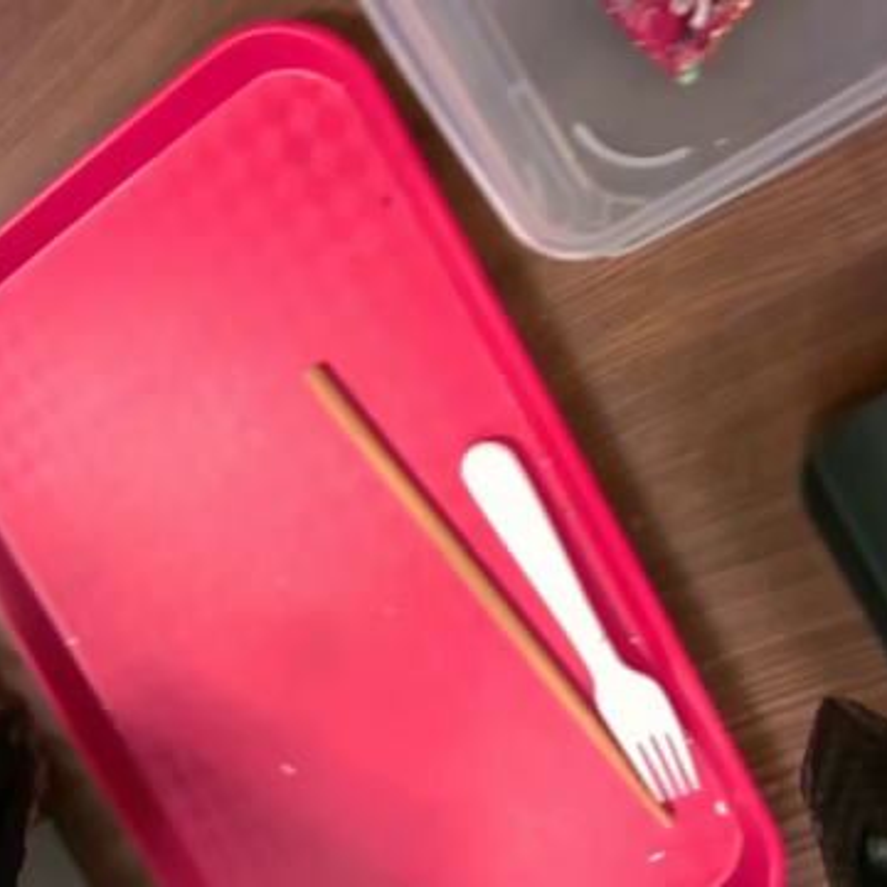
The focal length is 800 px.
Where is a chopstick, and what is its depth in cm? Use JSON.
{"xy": [321, 380], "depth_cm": 32.9}
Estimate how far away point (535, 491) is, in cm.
31.3
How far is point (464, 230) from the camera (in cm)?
30.2
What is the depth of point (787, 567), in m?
0.29
